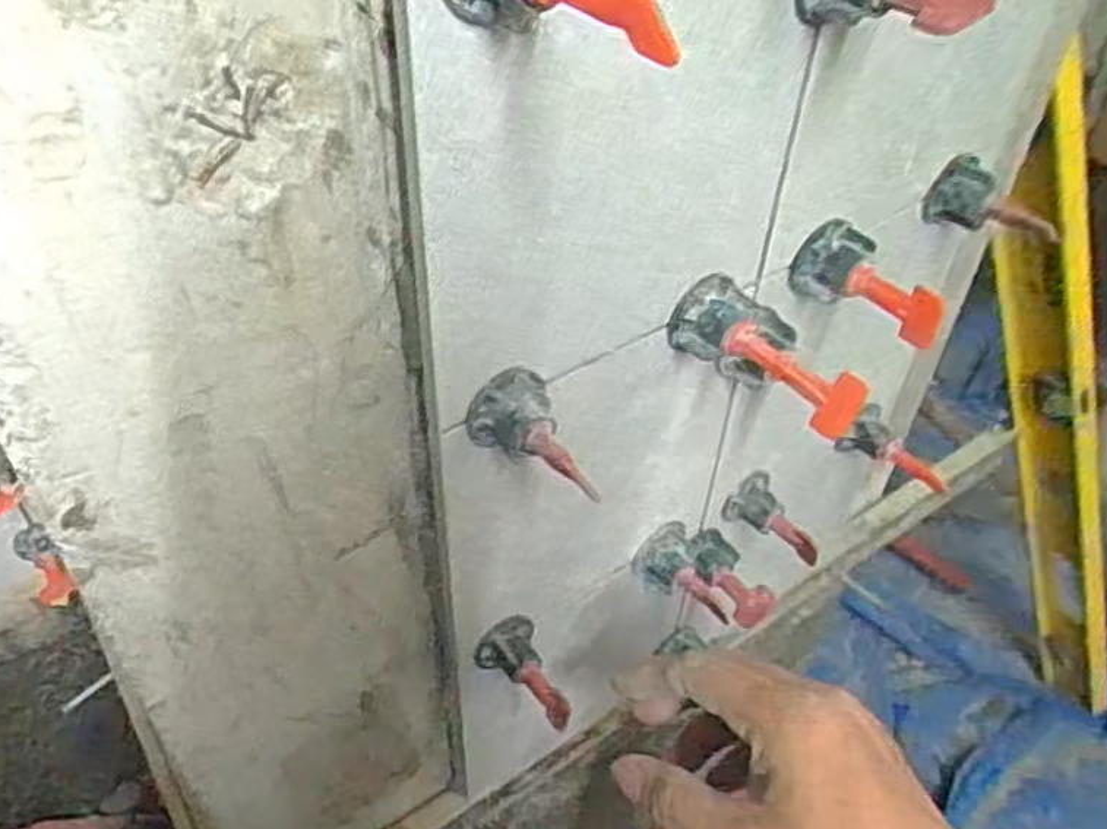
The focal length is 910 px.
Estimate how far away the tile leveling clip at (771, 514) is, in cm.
46.5
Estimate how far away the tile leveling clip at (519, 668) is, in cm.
41.1
